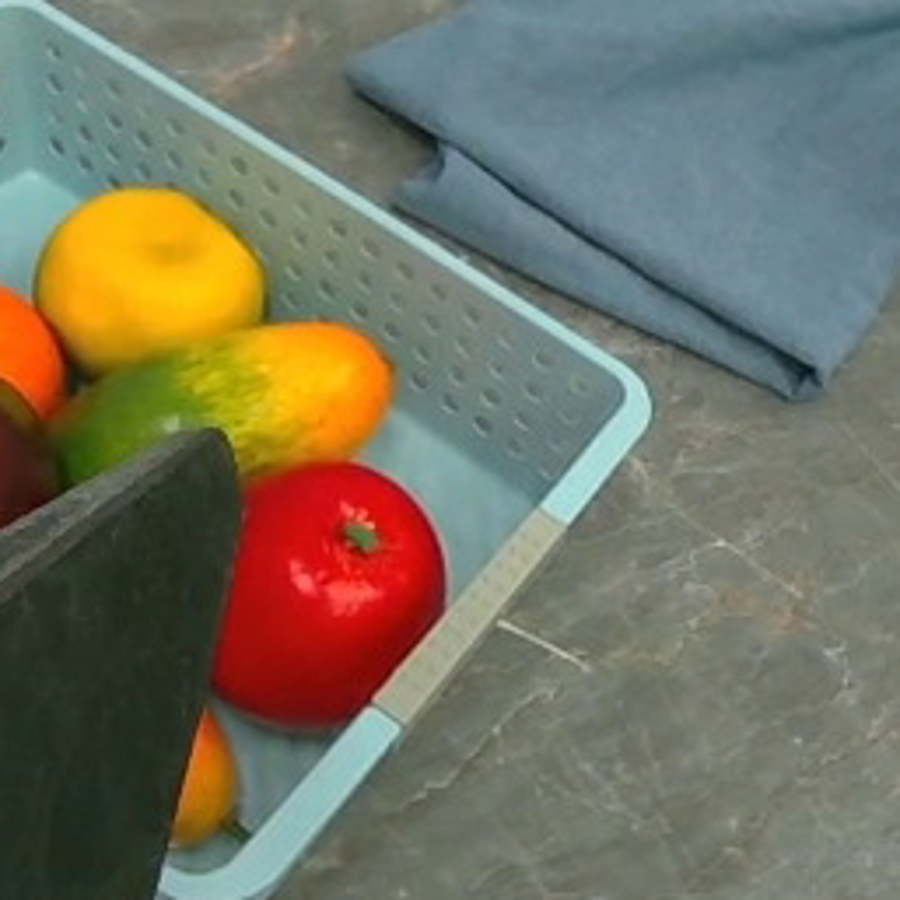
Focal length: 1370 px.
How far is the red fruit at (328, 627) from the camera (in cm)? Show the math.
Physical size ≈ 7.6 cm
Edges: (312, 726), (357, 463)
Size in the image = sqrt((357 - 312)^2 + (726 - 463)^2) = 267 px
Depth = focal length * physical size / size in the image = 1370 * 7.6 / 267 = 39.0 cm
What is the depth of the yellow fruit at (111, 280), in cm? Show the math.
Physical size ≈ 7.0 cm
Edges: (37, 304), (240, 239)
Size in the image = sqrt((240 - 37)^2 + (304 - 239)^2) = 213 px
Depth = focal length * physical size / size in the image = 1370 * 7.0 / 213 = 45.0 cm
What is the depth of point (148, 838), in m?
0.121
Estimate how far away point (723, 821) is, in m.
0.438
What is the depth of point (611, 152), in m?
0.620
